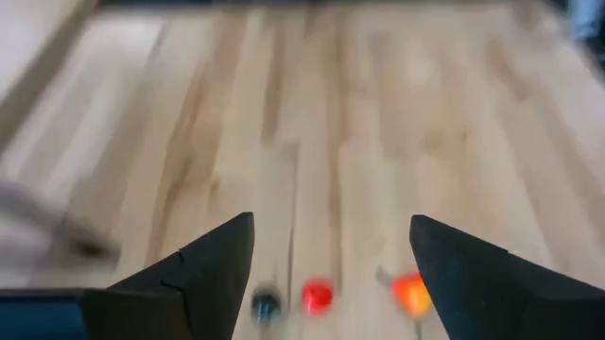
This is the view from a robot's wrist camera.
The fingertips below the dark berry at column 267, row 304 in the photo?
no

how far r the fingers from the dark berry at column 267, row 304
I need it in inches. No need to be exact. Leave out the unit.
6

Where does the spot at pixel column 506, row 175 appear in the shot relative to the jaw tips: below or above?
above

